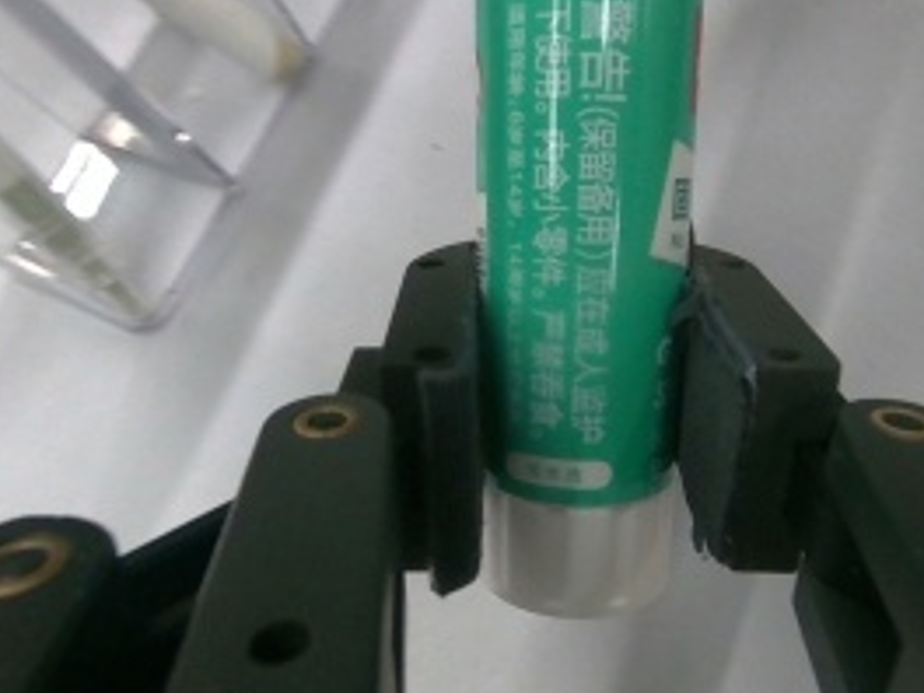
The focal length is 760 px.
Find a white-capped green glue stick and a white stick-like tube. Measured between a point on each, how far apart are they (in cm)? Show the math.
White-capped green glue stick: at (586, 22), depth ~ 7.5 cm
White stick-like tube: at (250, 36), depth ~ 17.6 cm
Difference in the image plane ~ 8.2 cm
Depth difference = 17.6 - 7.5 = 10.1 cm
Distance = sqrt(difference in the image plane**2 + depth difference**2) = sqrt(8.2**2 + 10.1**2) = 13.0 cm
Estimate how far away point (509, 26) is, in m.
0.078
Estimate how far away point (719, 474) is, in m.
0.082
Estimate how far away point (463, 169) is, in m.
0.174
